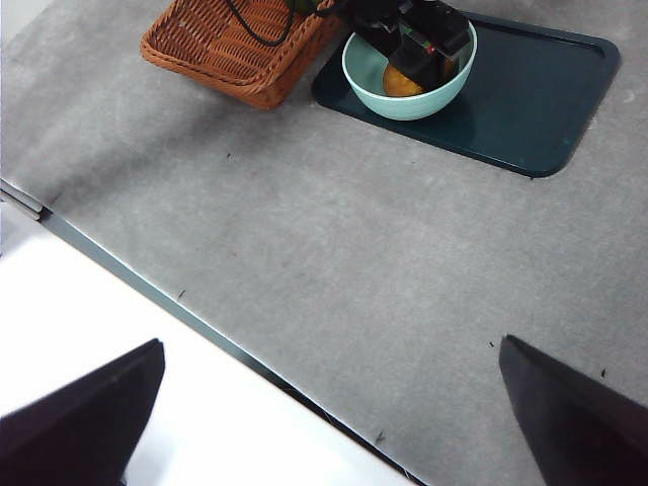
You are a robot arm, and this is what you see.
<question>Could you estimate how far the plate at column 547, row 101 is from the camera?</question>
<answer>416 mm</answer>
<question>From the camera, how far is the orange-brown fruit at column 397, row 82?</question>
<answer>418 mm</answer>
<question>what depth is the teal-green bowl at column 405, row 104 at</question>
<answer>398 mm</answer>
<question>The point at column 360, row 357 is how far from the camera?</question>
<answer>358 mm</answer>
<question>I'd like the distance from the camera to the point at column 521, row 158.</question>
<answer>397 mm</answer>
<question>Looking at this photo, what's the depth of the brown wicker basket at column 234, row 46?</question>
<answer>549 mm</answer>
